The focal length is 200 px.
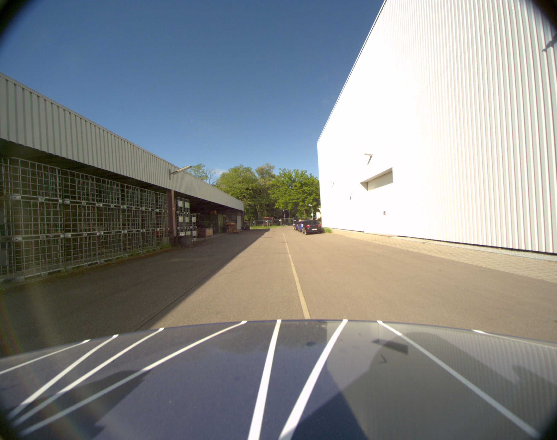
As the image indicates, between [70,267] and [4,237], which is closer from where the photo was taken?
[4,237]

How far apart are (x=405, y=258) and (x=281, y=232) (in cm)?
2214

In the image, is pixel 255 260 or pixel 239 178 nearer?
pixel 255 260

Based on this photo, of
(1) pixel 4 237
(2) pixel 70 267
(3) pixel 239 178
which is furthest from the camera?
(3) pixel 239 178

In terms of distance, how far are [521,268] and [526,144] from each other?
3.53 m

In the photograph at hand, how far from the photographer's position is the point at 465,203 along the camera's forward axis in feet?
24.5

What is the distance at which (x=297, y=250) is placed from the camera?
11.2 m

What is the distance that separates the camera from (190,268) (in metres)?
7.41

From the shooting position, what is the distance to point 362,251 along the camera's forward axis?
9003 millimetres

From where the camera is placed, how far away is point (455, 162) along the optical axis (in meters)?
7.77

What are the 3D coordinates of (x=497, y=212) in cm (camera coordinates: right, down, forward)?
(710, -33, 637)

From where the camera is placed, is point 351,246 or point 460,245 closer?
point 460,245

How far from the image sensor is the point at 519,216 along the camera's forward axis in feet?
19.0

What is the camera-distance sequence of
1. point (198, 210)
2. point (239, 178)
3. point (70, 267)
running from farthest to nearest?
1. point (239, 178)
2. point (198, 210)
3. point (70, 267)

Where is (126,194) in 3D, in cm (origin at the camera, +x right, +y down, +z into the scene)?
(-823, -147, 1051)

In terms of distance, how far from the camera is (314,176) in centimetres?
5170

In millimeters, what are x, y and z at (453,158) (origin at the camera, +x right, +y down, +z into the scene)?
(6986, -2549, 7874)

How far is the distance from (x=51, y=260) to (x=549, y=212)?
14.5 metres

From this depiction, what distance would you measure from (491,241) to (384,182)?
8.46m

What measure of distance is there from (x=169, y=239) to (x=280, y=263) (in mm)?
8991

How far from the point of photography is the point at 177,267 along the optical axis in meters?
7.65

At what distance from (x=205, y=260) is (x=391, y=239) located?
10806 mm

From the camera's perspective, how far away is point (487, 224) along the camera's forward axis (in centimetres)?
671
